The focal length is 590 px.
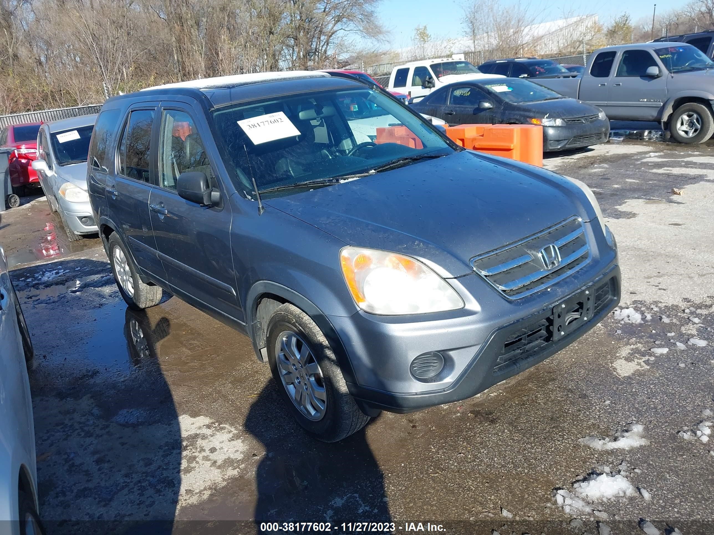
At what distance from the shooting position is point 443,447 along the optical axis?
10.5ft

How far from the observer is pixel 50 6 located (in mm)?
28641

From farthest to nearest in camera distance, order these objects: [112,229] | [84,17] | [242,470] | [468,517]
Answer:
[84,17] > [112,229] > [242,470] > [468,517]

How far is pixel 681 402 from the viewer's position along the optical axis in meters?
3.29

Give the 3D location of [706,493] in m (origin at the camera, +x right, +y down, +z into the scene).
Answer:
(1.56, 1.01, 2.62)

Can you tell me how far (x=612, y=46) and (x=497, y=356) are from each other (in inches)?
460

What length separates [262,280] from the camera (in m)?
3.28

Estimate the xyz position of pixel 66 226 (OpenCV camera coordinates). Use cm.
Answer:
(-450, -64, 911)

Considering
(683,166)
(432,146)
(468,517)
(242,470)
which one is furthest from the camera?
(683,166)

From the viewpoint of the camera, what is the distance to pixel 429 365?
279cm

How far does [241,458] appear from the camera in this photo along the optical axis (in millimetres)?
3305

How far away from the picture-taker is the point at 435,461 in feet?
10.1

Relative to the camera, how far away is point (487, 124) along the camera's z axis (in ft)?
32.0

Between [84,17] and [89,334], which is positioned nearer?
[89,334]

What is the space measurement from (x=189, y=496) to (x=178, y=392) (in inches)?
48.4

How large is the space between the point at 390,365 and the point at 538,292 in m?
0.84

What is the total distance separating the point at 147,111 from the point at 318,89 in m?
1.35

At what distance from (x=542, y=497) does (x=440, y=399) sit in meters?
0.64

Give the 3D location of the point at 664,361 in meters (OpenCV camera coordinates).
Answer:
(1.95, 0.60, 3.73)

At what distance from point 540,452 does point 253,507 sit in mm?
1482

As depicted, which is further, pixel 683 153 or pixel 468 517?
pixel 683 153

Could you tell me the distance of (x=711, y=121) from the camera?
35.0 ft

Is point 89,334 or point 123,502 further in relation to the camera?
point 89,334
